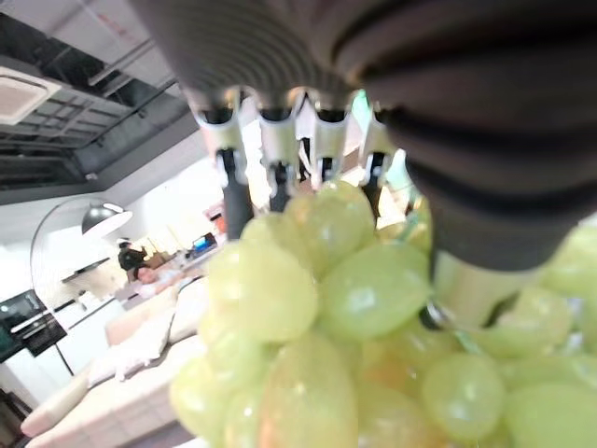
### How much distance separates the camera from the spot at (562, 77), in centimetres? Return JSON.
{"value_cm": 4.1}

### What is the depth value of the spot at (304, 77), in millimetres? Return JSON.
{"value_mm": 86}

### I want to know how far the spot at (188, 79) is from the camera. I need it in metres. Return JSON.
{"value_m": 0.091}

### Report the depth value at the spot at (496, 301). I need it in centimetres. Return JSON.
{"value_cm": 7.4}

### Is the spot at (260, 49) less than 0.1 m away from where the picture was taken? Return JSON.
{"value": true}

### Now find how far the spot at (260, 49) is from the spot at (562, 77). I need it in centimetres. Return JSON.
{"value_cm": 6.3}

